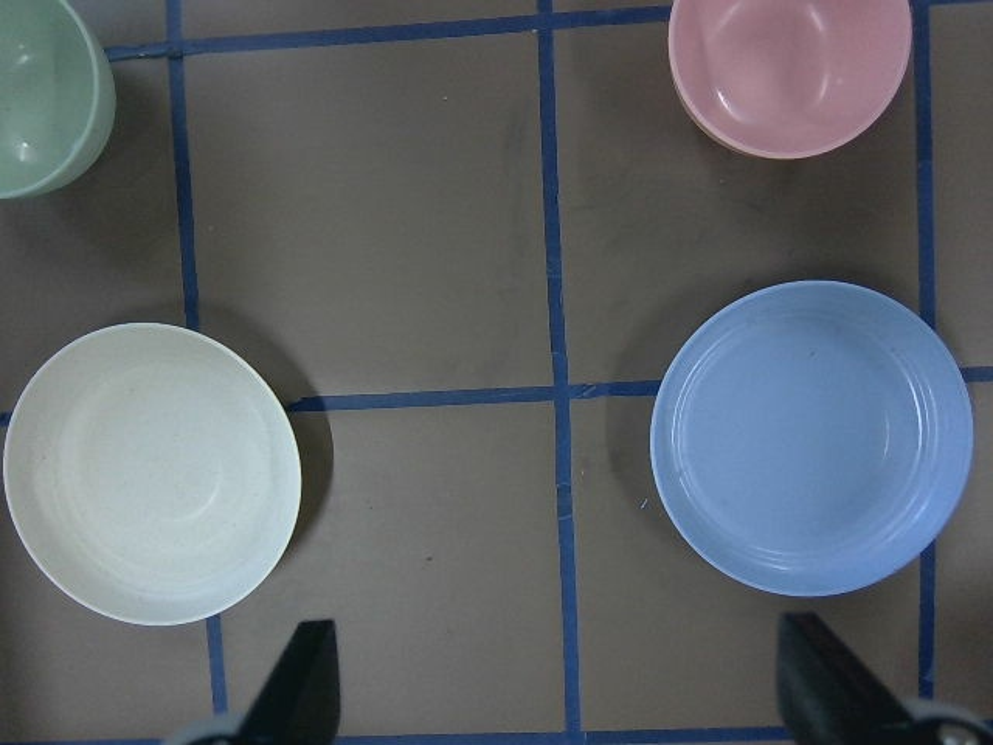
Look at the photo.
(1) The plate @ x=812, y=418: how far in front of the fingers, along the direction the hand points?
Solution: about 0.315 m
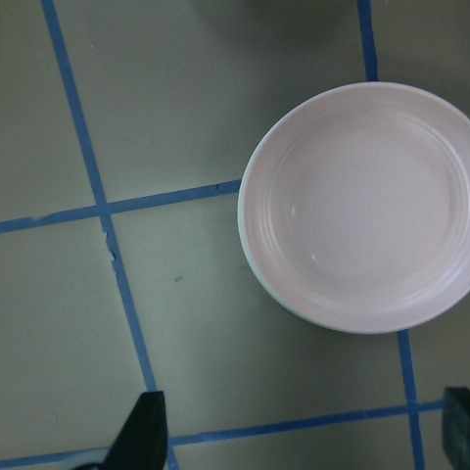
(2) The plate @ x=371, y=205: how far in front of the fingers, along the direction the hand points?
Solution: about 0.230 m
